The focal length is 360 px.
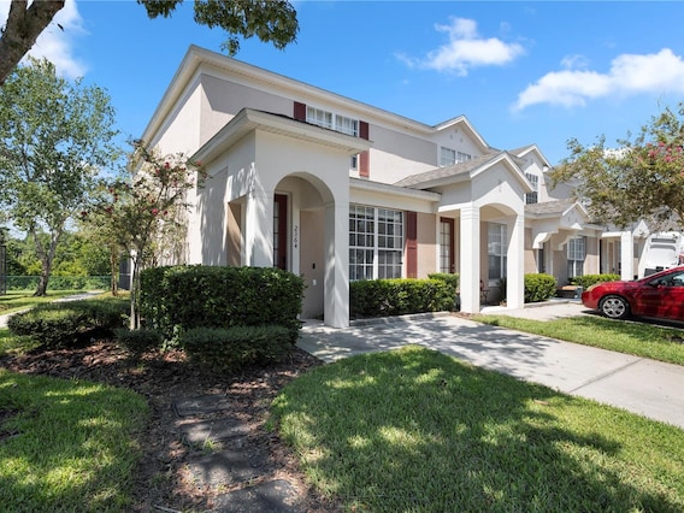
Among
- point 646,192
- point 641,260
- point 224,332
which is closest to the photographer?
point 224,332

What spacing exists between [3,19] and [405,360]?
619 centimetres

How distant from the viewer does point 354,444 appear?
10.1ft

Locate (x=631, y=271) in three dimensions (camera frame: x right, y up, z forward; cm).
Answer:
(1518, -79, 1942)

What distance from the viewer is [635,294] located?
1046 cm

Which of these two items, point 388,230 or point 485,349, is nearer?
point 485,349

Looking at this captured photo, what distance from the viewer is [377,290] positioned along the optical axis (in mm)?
9710

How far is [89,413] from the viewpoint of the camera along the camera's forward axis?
11.5 feet

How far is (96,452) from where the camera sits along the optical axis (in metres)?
2.82

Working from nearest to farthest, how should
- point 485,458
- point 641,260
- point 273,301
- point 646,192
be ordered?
point 485,458 < point 273,301 < point 646,192 < point 641,260

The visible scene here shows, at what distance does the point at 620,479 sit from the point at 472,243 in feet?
28.9

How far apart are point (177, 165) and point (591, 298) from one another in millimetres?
12478

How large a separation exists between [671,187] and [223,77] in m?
10.5

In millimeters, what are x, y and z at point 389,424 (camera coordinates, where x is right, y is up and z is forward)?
(450, -1611, 3437)

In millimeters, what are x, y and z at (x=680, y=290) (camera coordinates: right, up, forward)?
(8667, -878, 9524)

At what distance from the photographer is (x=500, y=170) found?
11737 millimetres

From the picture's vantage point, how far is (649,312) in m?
10.2

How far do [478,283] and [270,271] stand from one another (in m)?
7.58

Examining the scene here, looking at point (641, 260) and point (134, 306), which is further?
point (641, 260)

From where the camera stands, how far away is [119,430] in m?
3.21

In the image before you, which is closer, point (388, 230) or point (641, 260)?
point (388, 230)

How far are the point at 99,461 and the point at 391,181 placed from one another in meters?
12.4

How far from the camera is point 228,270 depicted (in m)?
5.70
